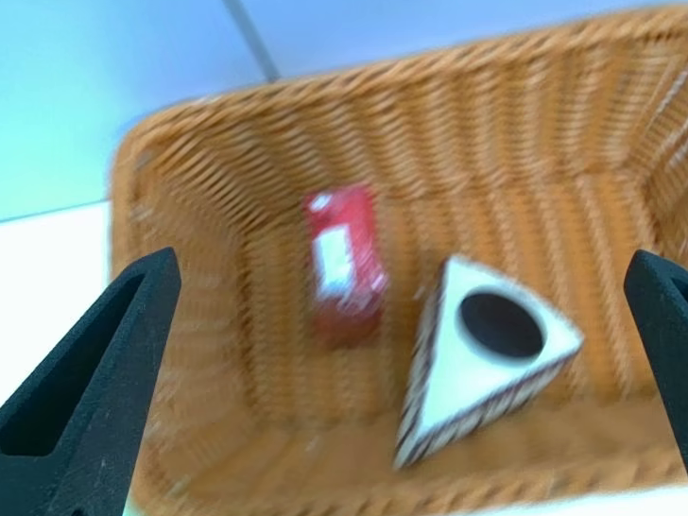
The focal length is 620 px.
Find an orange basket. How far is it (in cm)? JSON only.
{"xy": [562, 146], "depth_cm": 31.5}
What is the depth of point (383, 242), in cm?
34.2
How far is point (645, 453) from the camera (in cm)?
22.5
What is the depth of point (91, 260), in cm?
39.1
